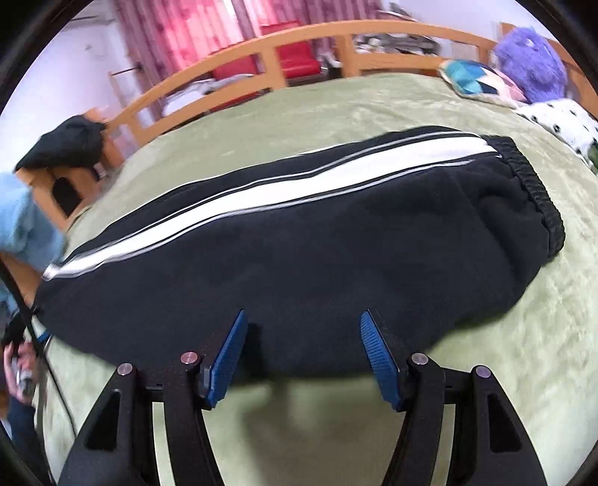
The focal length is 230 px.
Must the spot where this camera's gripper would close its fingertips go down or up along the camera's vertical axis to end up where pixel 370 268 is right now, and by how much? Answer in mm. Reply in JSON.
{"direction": "up", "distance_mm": 27}

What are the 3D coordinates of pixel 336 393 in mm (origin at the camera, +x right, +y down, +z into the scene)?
(21, 90, 129)

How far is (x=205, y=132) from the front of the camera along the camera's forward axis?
0.602 metres

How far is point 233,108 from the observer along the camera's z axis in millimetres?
685

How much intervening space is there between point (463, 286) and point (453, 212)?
0.216ft

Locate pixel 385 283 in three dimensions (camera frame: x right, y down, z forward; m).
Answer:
(0.054, 0.019, 0.146)

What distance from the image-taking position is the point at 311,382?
0.138 meters

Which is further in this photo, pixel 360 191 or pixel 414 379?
pixel 360 191

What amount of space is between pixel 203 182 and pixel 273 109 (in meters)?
0.409

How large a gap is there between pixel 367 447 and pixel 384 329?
0.280 feet

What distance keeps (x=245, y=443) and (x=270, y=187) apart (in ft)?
0.795

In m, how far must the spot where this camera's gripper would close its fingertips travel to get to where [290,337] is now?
0.018

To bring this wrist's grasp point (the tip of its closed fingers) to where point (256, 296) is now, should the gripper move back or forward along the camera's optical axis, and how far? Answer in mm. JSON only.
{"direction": "forward", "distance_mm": 31}

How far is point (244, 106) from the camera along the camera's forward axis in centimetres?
66.2

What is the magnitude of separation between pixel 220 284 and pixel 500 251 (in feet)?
0.730

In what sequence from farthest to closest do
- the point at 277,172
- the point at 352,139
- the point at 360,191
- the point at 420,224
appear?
1. the point at 352,139
2. the point at 277,172
3. the point at 360,191
4. the point at 420,224

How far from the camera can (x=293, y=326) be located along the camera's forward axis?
0.139 metres

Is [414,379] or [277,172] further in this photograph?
[277,172]

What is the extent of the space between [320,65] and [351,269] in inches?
63.87

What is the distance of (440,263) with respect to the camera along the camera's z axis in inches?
5.57

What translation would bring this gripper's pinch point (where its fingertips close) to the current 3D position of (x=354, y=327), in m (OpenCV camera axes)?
(0.029, 0.007, 0.003)

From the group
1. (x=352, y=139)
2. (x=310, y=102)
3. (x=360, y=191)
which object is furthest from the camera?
(x=310, y=102)

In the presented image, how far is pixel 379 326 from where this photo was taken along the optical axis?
9.6cm

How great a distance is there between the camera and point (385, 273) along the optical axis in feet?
0.496

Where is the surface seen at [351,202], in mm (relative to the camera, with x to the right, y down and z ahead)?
(43, -46, 200)

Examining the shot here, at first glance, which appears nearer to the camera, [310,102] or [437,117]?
[437,117]

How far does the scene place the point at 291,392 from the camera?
0.443ft
